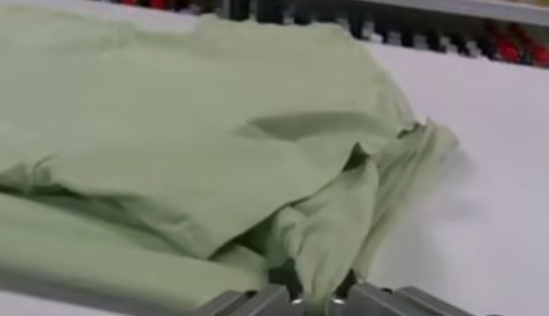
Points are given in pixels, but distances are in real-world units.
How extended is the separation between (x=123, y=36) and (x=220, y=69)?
9.9 cm

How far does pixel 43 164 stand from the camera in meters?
0.275

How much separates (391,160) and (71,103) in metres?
0.217

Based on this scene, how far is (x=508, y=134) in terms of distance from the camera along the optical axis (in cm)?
38.5

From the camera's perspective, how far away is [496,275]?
0.247 meters

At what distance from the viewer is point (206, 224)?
242 mm

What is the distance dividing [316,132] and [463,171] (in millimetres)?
101

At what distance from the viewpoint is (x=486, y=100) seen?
44.1 centimetres

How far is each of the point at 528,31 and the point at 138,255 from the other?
1445 millimetres

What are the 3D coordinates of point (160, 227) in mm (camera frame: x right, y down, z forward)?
(-55, 34, 246)

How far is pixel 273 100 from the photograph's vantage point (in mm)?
379

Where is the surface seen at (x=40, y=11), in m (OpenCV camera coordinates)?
(-0.215, -0.134, 0.477)

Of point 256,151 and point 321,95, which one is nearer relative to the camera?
point 256,151

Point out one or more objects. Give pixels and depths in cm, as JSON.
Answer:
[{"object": "shirt", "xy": [112, 111], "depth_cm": 34.6}]

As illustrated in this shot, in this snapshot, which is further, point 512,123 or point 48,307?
point 512,123

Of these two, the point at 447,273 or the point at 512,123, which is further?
the point at 512,123

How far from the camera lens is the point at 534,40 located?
137.9 centimetres

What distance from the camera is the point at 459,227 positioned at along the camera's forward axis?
0.908ft
